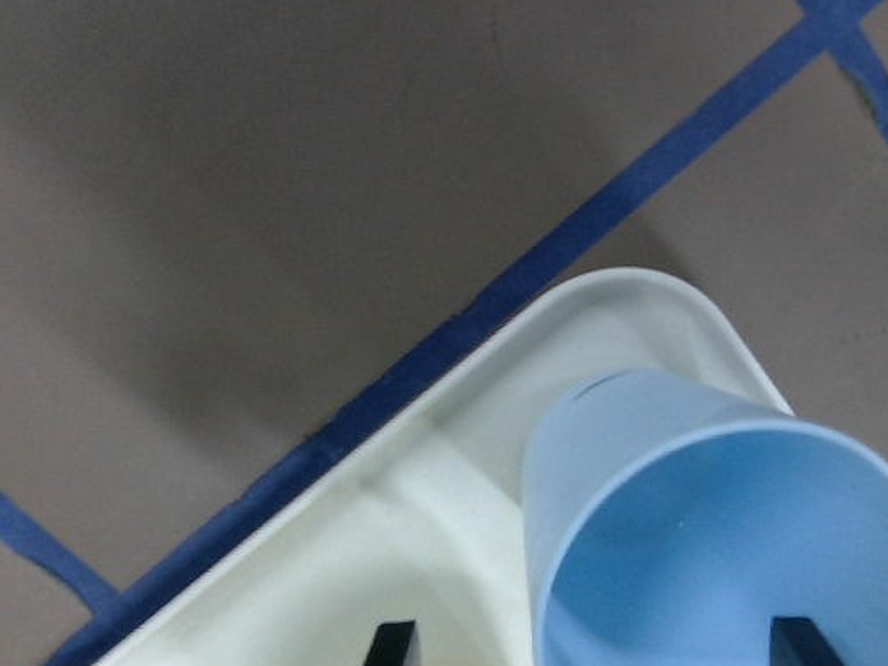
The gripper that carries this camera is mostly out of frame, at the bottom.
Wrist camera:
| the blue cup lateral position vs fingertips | right by 3.1 cm |
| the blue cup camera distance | 21.5 cm |
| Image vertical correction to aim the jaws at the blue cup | up |
